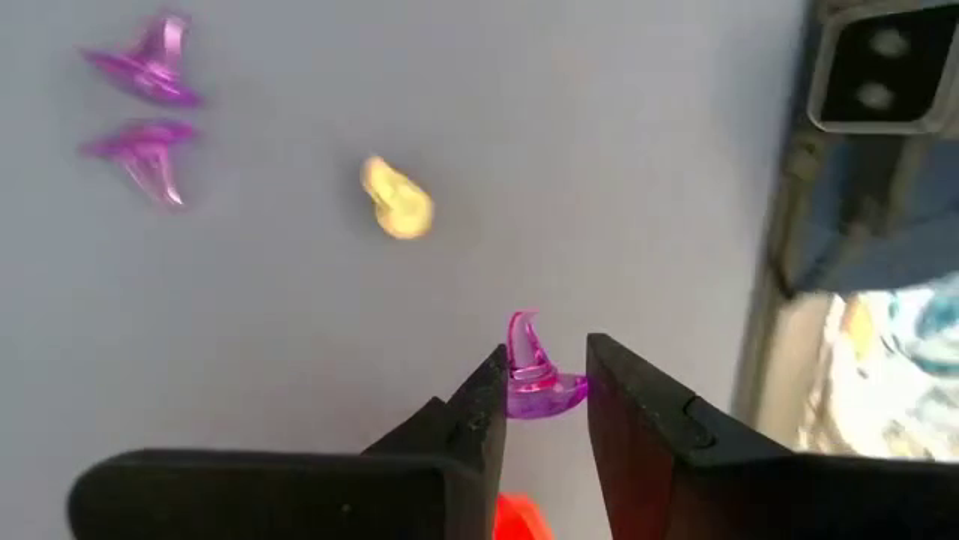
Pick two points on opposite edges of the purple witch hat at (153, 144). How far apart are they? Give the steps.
Real size: about 1.7 cm
Edges: (132, 176), (169, 120)
Size in pixels = sqrt((169 - 132)^2 + (176 - 120)^2) = 67 px
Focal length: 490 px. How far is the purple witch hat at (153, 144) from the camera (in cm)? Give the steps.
Depth = focal length * real size / size in pixels = 490 * 1.7 / 67 = 12.4 cm
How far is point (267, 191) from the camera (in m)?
0.136
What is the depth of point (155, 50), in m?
0.117
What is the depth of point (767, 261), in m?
0.222
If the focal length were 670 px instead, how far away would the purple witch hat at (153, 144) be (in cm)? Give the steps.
Depth = focal length * real size / size in pixels = 670 * 1.7 / 67 = 17.0 cm
